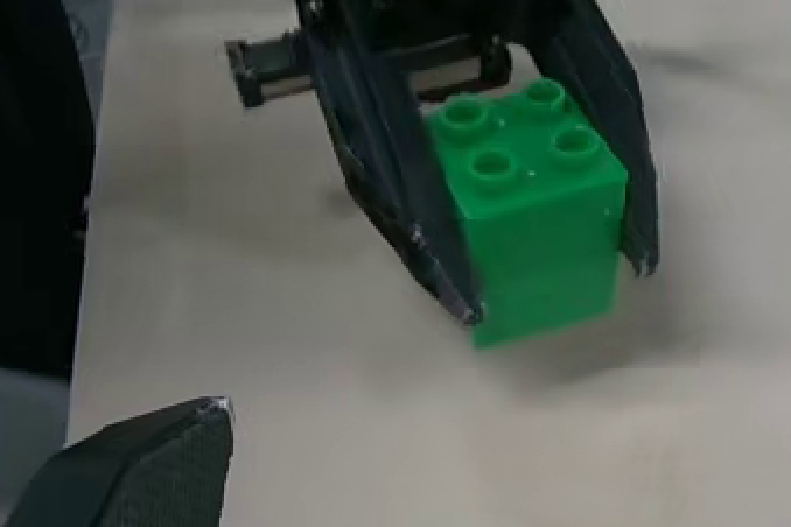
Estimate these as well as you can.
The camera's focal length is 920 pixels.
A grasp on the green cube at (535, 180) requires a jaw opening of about 3.3 cm.
